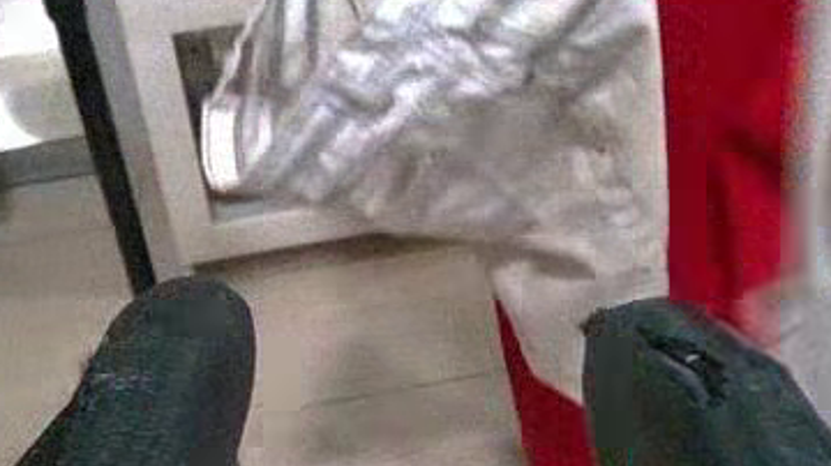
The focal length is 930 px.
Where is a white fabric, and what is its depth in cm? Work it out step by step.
Position in the image: (442, 72)
Edges: (234, 54), (659, 54)
Apparent size = 659 − 234 = 425 px
Physical size ≈ 22.6 cm
Distance = focal length × physical size / apparent size = 930 × 22.6 / 425 = 49.5 cm
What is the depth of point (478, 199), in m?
0.578
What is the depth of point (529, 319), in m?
0.662
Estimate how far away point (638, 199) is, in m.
0.535
